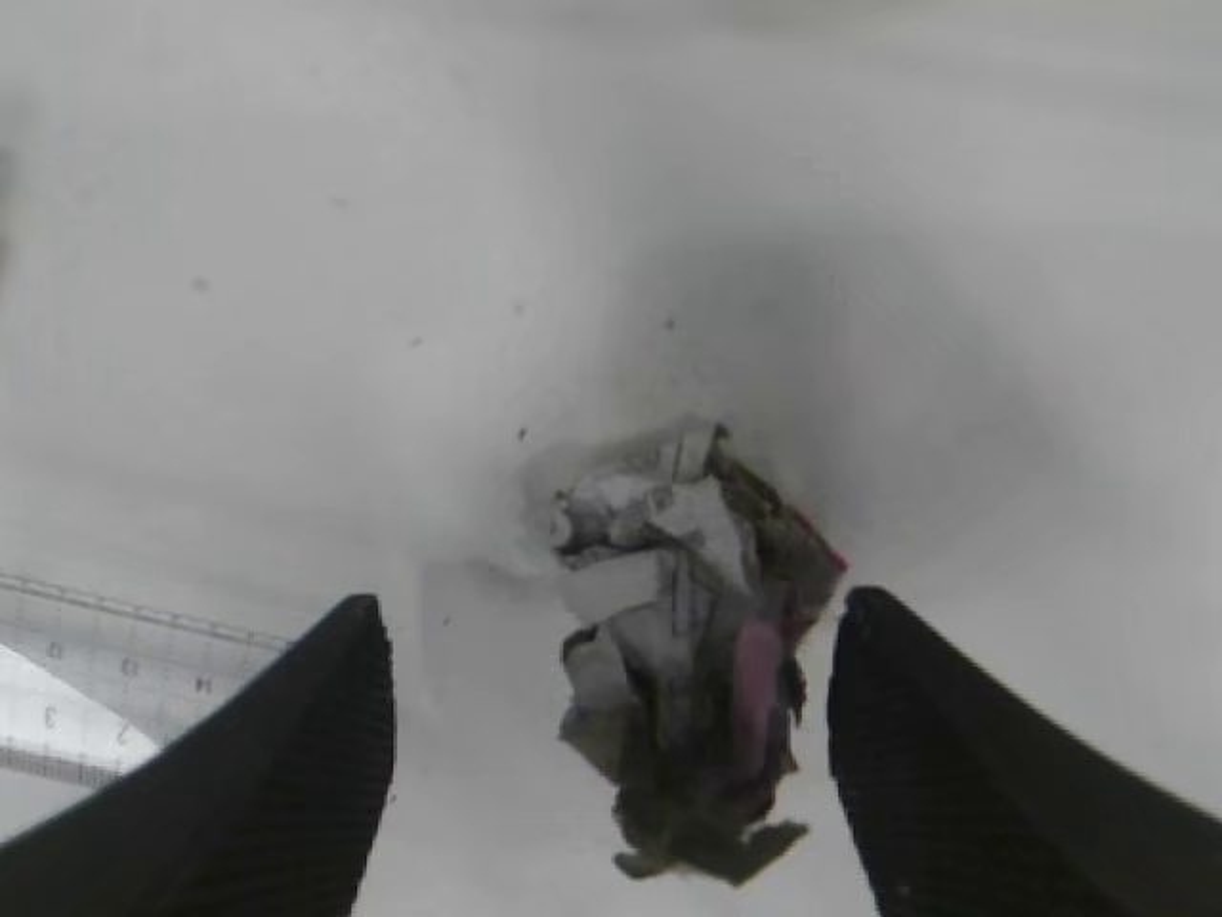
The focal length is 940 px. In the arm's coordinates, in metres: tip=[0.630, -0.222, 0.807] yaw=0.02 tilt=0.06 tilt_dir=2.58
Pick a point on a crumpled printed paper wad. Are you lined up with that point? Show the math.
Crumpled printed paper wad: at (678, 640)
Where the gripper would land: (605, 618)
Gap right in the picture: about 0.009 m
Gap up in the picture: about 0.008 m, after correcting for the viewing angle (in raw pixels, the point is below the landing spot)
Picture right, in the arm's axes = (cos(yaw), sin(yaw)) = (cos(0.02), sin(0.02)) = (1.000, 0.020)
Picture up, in the arm's axes = (-sin(yaw), cos(yaw)) = (-0.020, 1.000)
Move = gap right * picture right + gap up * picture up = 0.009 * (1.000, 0.020) + 0.008 * (-0.020, 1.000) = (0.009, 0.008) m
Goal = tip + move = (0.630, -0.222) + (0.009, 0.008) = (0.639, -0.214) m
Distance to move = sqrt(0.009^2 + 0.008^2) = 0.012 m
Lined up (within 0.02 m)? 0.012 < 0.02, so yes
